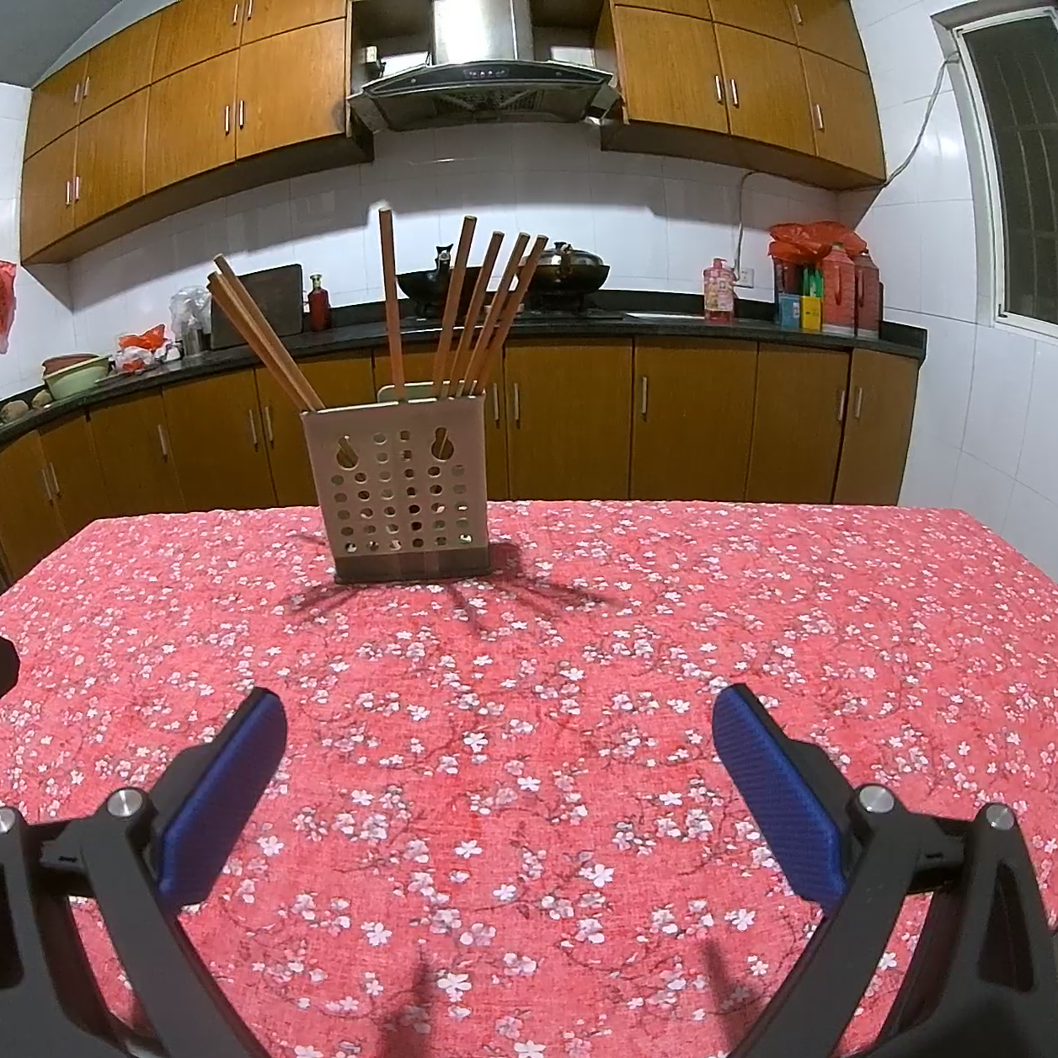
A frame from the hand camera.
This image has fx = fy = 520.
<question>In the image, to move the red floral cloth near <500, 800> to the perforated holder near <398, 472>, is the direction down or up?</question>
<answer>up</answer>
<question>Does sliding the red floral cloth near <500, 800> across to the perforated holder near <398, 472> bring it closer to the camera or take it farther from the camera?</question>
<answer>farther</answer>
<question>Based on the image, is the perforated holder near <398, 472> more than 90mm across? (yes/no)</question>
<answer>yes</answer>
